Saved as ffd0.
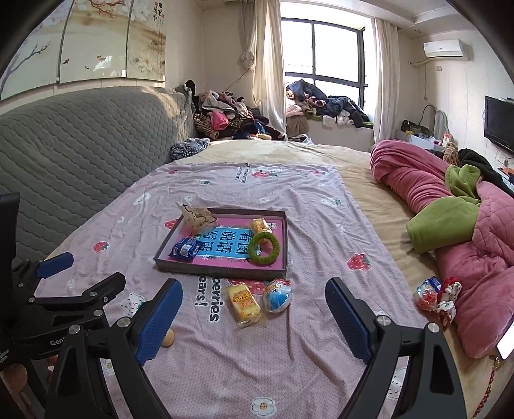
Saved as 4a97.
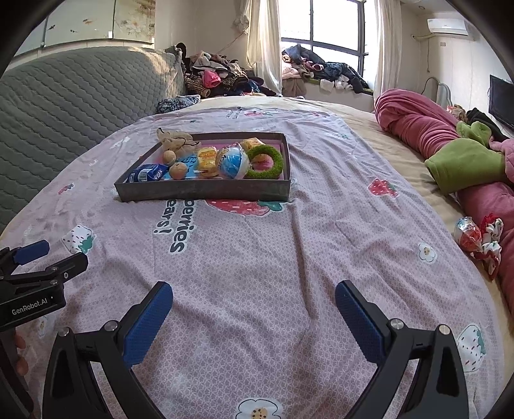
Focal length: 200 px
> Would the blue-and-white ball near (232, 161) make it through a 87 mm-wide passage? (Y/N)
Y
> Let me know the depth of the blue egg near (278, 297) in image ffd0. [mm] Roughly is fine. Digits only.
308
